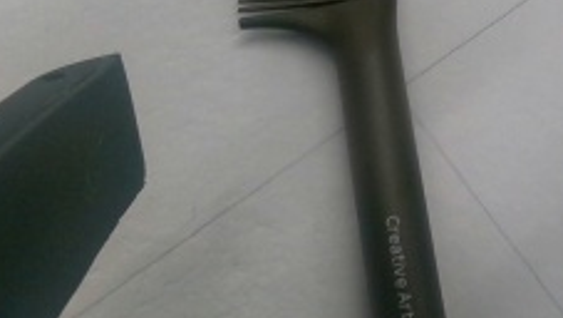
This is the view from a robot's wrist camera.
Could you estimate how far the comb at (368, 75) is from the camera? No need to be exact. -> 0.15 metres
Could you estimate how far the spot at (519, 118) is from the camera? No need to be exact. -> 0.15 metres
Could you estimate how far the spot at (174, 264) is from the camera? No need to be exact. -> 0.15 metres
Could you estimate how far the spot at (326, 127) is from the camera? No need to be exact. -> 0.16 metres
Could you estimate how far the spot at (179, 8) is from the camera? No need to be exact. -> 0.16 metres
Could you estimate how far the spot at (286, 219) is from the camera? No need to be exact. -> 0.15 metres
